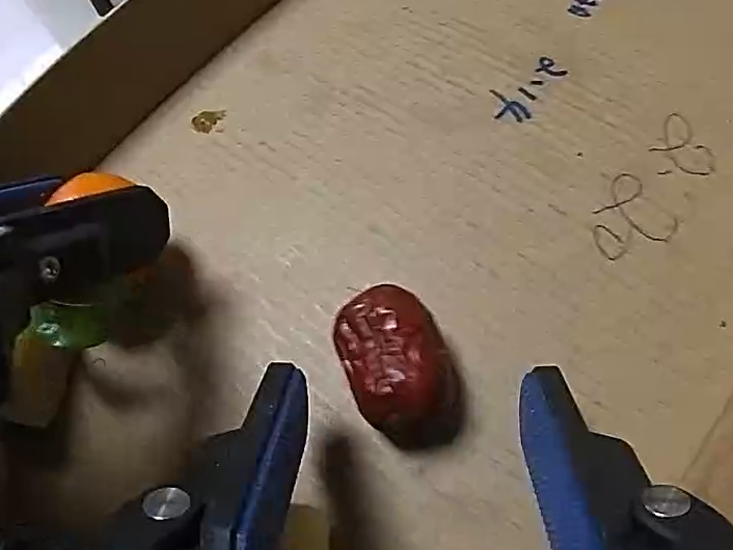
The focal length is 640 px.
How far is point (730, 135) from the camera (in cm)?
15.9
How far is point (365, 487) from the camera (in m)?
0.127
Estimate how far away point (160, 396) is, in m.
0.146
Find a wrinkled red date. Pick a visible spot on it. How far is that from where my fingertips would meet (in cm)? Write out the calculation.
Where the fingertips would meet: at (411, 394), depth ≈ 12.9 cm
Wrinkled red date: at (386, 338), depth ≈ 12.5 cm
Ahead = object depth - fingertip depth = 12.5 - 12.9 = -0.4 cm
Right of the fingertips ≈ -0.5 cm
Down from the fingertips ≈ -1.3 cm
Straight-line distance = √(ahead² + right² + down²) = √((-0.4)² + (-0.5)² + (-1.3)²) = 1.4 cm
